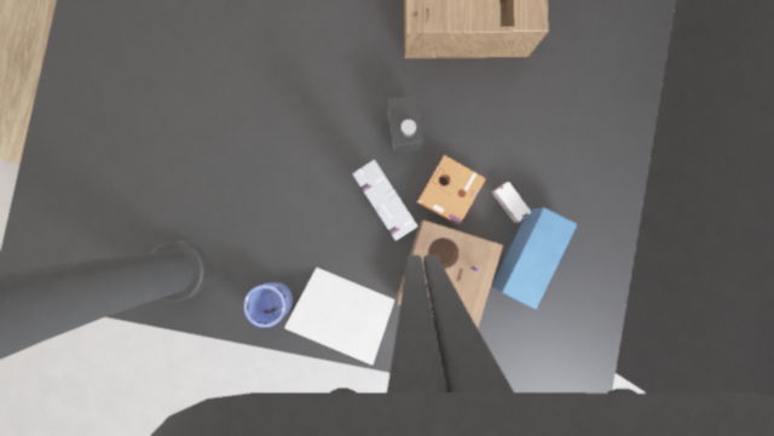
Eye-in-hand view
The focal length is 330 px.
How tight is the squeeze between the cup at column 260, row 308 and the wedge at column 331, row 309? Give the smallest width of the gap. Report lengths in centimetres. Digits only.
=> 1.1
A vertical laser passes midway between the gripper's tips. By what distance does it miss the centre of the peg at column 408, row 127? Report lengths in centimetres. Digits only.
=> 15.2
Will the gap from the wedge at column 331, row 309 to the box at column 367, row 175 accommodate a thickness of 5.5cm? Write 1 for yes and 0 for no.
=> 1
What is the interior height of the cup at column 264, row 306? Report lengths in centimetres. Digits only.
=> 3.8
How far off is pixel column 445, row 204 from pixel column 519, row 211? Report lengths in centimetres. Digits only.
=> 11.0
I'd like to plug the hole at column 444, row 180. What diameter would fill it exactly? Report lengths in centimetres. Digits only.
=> 1.8
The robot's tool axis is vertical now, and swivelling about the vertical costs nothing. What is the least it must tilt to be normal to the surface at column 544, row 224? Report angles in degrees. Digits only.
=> 1
